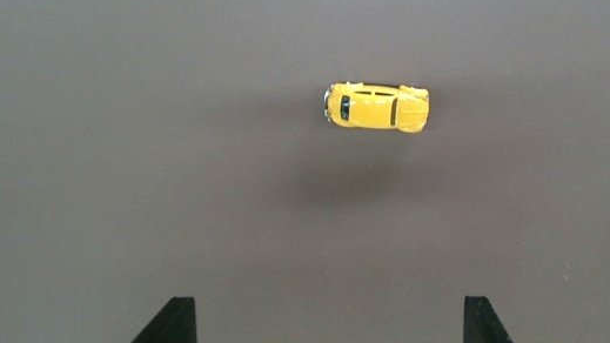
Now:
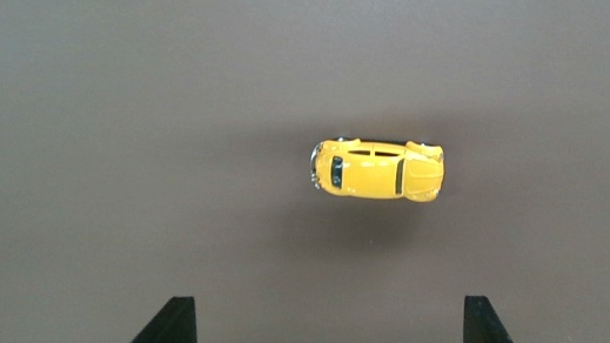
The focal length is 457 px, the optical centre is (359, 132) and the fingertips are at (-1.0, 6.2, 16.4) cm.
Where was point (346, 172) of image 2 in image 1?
[352, 108]
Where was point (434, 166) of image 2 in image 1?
[421, 104]
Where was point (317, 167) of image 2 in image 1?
[329, 105]
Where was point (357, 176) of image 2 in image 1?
[361, 112]
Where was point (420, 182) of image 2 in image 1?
[409, 117]
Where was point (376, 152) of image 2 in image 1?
[375, 92]
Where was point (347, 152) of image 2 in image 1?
[353, 92]
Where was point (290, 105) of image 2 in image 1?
[307, 56]
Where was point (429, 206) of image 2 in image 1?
[417, 136]
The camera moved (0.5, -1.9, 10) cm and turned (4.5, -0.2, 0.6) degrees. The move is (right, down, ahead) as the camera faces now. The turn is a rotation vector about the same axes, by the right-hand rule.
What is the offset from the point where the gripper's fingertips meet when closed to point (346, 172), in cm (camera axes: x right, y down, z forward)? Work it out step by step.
Match in image 1: (352, 108)
Lens distortion: small
Without the rotation = (352, 108) rotated by (-4.5, 0.2, -0.6) degrees = (354, 144)
Shift in y = 144 - 172 = -28 px
Pixels from centre = 144 - 132 = 12 px
Depth = (focal length × move down - pixels from centre × move ahead) / shift = (457 × (-1.9) - 12 × 10) / (-28) = (-868.3 - 120) / (-28) = -988.3 / (-28) = 35.3 cm
Right of the camera = (x - centre x) × depth / focal length = (346 - 359) × 35.3 / 457 = -1.0 cm
Down from the camera = (y - centre y) × depth / focal length = (172 - 132) × 35.3 / 457 = 3.1 cm
From the fingertips = (right, down, depth) - fingertips = (-1.0, 3.1, 35.3) - (-1.0, 6.2, 16.4) = (0.0, -3.1, 18.9) cm
Between the fingers? no
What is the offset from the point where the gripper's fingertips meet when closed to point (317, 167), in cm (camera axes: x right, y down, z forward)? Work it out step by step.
Match in image 1: (329, 105)
Lens distortion: small
Without the rotation = (329, 105) rotated by (-4.5, 0.2, -0.6) degrees = (331, 141)
Shift in y = 141 - 167 = -26 px
Pixels from centre = 141 - 132 = 9 px
Depth = (focal length × move down - pixels from centre × move ahead) / shift = (457 × (-1.9) - 9 × 10) / (-26) = (-868.3 - 90) / (-26) = -958.3 / (-26) = 36.9 cm
Right of the camera = (x - centre x) × depth / focal length = (317 - 359) × 36.9 / 457 = -3.4 cm
Down from the camera = (y - centre y) × depth / focal length = (167 - 132) × 36.9 / 457 = 2.8 cm
From the fingertips = (right, down, depth) - fingertips = (-3.4, 2.8, 36.9) - (-1.0, 6.2, 16.4) = (-2.4, -3.4, 20.5) cm
Between the fingers? no
